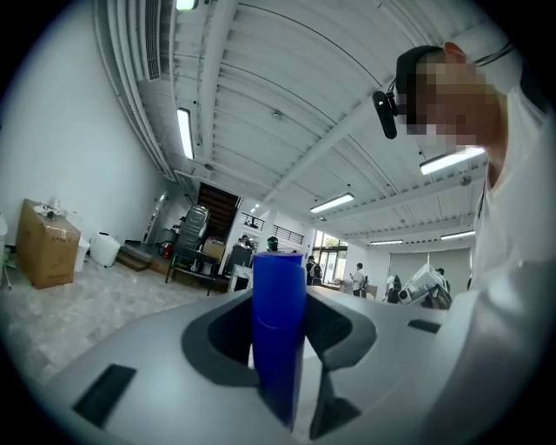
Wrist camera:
- How far does the spot at pixel (252, 252) sit from the spot at pixel (285, 162) (metres)? Number only.
= 2.7
- I'd like the distance from the camera to the spot at pixel (285, 162). Use metres. Number only.
= 2.4
- Is the gap between the camera and the spot at pixel (276, 234) smaller than 3 m? (Y/N)
= N
- how far apart the spot at pixel (380, 140) and the spot at pixel (229, 156)
Use metres. Number only.
= 2.7
- How far does the spot at pixel (252, 252) lie from the point of view of this shot (metres)? Number only.
= 3.9
- What depth does the camera see the spot at pixel (272, 107) at (metres)? Number only.
= 1.4
- Compare the depth of the spot at pixel (380, 140) and the spot at pixel (229, 156). Which is farther?
= spot at pixel (229, 156)
- What depth would a depth sensor at the camera report for the spot at pixel (309, 222) (metres)? Number only.
= 4.4
